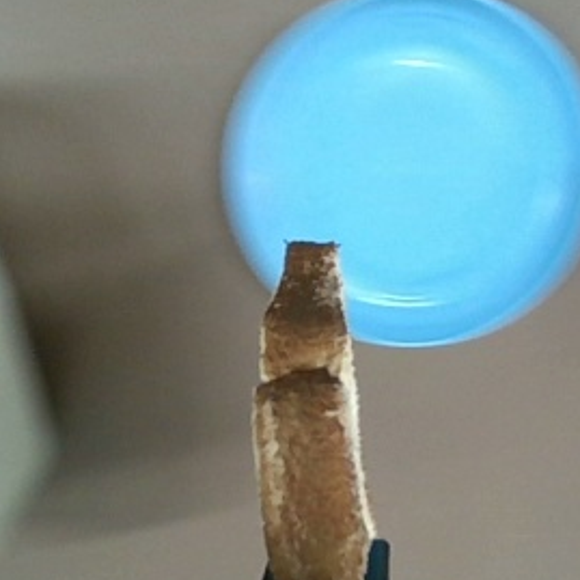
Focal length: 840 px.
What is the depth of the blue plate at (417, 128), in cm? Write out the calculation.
True span: about 20.9 cm
Edges: (255, 68), (577, 255)
Apparent span = sqrt((577 - 255)^2 + (255 - 68)^2) = 372 px
Depth = focal length * true span / apparent span = 840 * 20.9 / 372 = 47.2 cm
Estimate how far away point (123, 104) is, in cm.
45.3
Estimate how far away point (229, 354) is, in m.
0.50
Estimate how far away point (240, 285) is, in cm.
48.9
